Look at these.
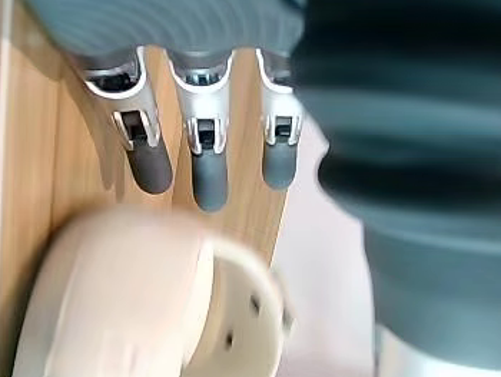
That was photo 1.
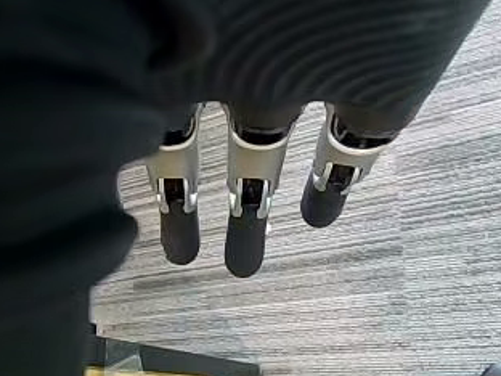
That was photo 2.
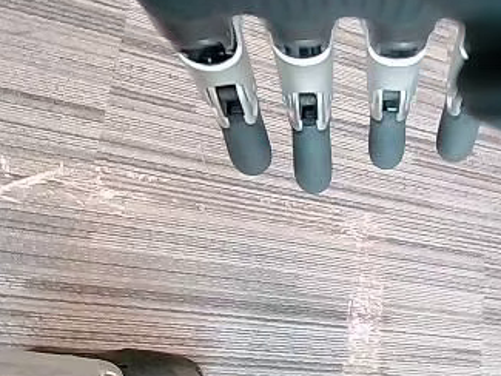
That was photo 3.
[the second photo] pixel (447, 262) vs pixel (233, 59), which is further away pixel (447, 262)
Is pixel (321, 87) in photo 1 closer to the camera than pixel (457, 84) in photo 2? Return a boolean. true
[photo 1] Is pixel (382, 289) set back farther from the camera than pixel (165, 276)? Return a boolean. false
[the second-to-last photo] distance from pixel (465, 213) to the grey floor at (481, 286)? 8.5 centimetres
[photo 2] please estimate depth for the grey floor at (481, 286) 52.9 centimetres
